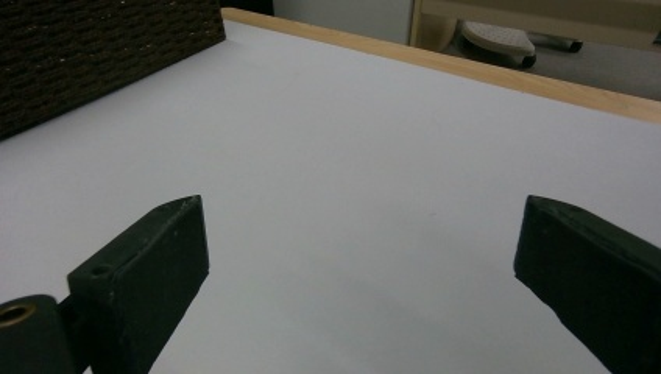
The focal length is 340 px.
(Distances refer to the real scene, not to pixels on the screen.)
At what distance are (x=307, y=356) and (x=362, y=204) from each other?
119 millimetres

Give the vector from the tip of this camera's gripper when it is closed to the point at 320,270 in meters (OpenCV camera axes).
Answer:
(-0.015, 0.050, 0.115)

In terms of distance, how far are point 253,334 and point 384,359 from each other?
76 mm

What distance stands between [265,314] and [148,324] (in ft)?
0.480

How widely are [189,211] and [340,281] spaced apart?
0.154 metres

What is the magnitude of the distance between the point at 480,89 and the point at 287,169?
24.4 centimetres

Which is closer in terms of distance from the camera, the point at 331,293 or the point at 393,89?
the point at 331,293

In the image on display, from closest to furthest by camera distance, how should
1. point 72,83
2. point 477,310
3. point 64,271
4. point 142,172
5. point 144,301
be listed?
point 144,301, point 477,310, point 64,271, point 142,172, point 72,83

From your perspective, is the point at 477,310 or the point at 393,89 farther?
the point at 393,89

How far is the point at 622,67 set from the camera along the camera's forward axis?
1.639m

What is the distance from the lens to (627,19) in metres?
1.068

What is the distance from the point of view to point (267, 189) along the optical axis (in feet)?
0.931

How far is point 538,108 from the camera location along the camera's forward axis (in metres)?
0.352

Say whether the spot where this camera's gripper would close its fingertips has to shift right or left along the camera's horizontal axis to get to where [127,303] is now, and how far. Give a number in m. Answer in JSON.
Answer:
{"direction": "left", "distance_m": 0.047}

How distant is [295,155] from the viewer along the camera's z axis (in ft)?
1.032

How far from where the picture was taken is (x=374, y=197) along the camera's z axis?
273 mm

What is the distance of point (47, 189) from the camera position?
11.61 inches

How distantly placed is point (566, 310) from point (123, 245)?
9.3 centimetres

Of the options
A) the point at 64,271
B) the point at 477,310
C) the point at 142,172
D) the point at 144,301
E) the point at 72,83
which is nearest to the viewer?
the point at 144,301

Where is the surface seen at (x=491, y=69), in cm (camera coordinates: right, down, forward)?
(22.0, -15.9, 45.8)

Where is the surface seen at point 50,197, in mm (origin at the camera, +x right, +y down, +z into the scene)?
(-239, 9, 287)

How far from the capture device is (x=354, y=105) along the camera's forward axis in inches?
14.61

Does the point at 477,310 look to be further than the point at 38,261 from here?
No

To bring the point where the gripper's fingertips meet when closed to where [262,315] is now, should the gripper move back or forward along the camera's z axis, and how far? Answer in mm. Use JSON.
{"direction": "forward", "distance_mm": 94}

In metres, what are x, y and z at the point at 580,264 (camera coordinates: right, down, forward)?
(0.050, 0.015, 0.066)

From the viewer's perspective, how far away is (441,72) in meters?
0.416

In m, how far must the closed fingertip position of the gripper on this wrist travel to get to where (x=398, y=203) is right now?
0.161
